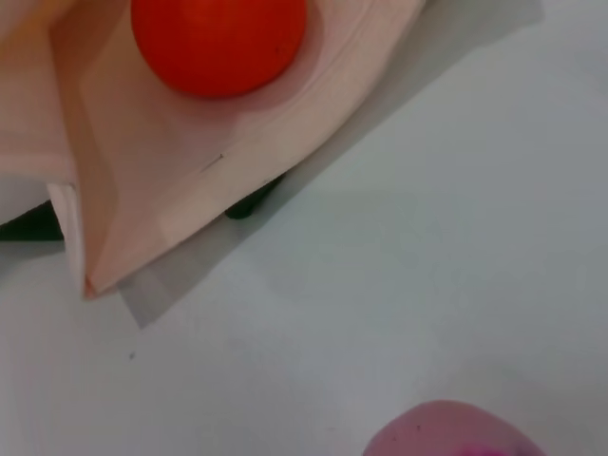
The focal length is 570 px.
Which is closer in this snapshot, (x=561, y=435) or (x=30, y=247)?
(x=561, y=435)

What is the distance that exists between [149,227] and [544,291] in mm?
171

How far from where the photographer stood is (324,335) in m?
0.24

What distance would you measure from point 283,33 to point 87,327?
0.559ft

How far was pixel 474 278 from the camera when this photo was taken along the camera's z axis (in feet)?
0.76

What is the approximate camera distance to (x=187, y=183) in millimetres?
277

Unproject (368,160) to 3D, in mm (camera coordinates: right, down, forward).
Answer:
(27, -32, 267)

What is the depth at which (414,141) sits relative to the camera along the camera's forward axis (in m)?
0.26

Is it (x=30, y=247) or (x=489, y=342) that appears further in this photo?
(x=30, y=247)

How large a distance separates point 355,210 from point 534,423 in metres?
0.11

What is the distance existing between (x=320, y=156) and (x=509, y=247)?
0.10 m

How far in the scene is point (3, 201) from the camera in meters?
0.31

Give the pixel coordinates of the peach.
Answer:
(446,432)

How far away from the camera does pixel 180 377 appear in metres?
0.26

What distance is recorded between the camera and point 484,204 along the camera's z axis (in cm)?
24.1

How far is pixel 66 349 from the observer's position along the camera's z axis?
281mm

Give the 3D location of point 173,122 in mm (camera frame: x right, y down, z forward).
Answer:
(-72, -57, 304)
